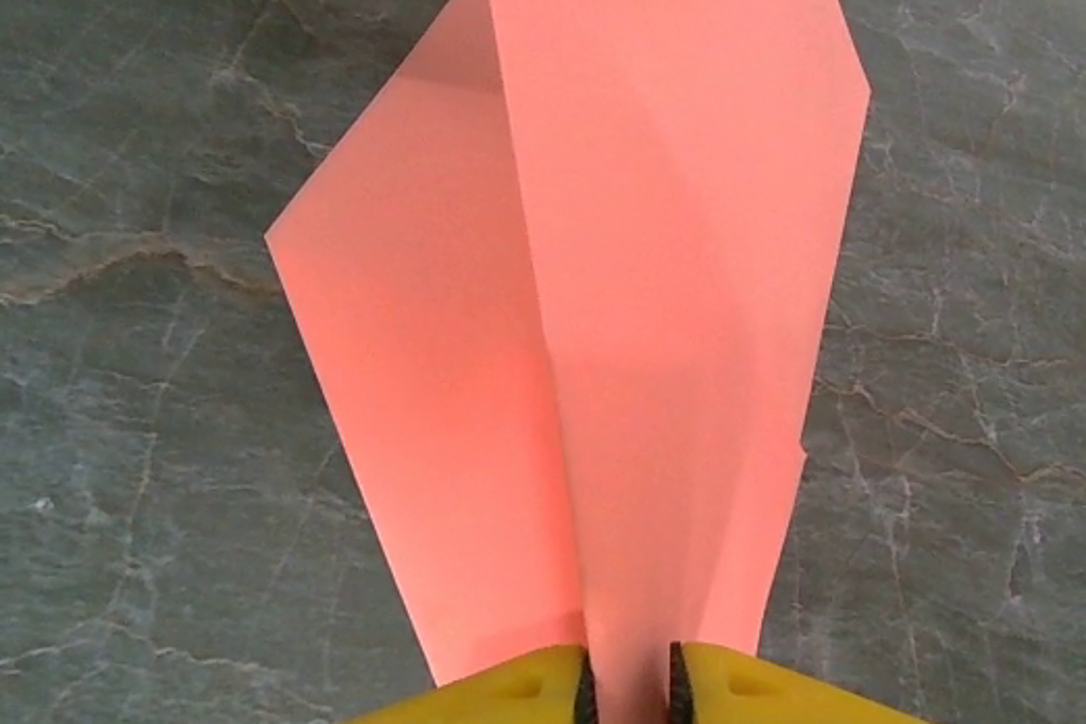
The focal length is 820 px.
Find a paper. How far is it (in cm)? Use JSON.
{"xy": [643, 150], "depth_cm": 12.2}
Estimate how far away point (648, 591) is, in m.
0.103
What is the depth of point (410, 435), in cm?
12.4
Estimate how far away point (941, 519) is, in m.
0.138
